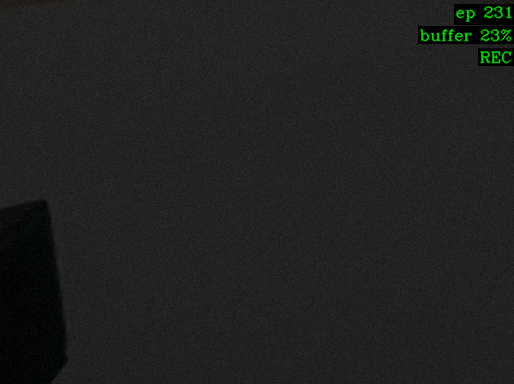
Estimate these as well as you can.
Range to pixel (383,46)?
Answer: 0.348 meters
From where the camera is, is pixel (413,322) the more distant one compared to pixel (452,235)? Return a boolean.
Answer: false
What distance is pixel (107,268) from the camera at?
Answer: 0.202 meters
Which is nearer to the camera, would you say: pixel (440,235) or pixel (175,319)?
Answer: pixel (175,319)
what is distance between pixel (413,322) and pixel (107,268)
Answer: 0.093 meters
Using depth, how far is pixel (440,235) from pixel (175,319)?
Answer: 0.092 meters
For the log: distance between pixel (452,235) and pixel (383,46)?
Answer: 0.162 meters
